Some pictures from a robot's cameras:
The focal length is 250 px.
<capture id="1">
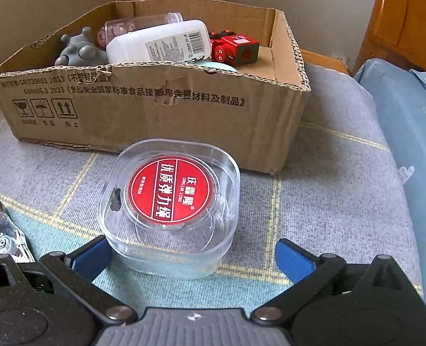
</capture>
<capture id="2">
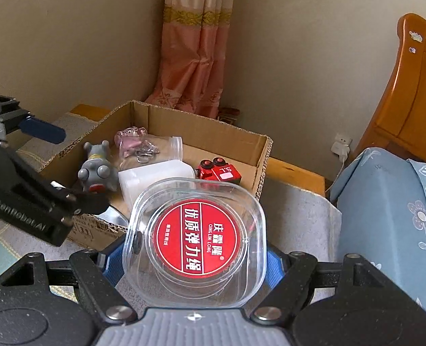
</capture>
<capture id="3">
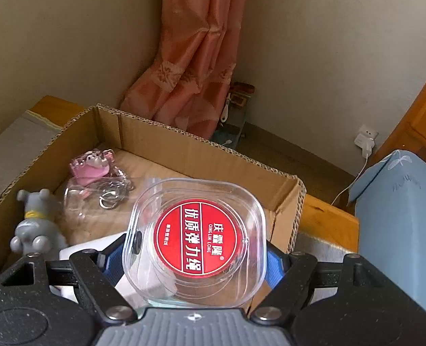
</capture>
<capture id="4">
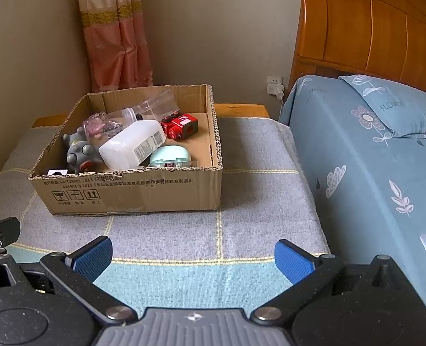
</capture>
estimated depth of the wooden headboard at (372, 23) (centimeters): 87.3
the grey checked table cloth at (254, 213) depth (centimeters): 34.3
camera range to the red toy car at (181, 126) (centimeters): 41.2
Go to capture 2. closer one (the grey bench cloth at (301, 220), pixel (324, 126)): grey bench cloth at (301, 220)
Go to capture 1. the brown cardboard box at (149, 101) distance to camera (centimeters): 14.9
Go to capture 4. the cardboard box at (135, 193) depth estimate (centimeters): 30.0
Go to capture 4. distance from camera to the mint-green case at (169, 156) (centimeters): 35.9
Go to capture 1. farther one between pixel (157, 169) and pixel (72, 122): pixel (72, 122)
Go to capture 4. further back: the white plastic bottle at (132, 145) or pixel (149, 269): white plastic bottle at (132, 145)
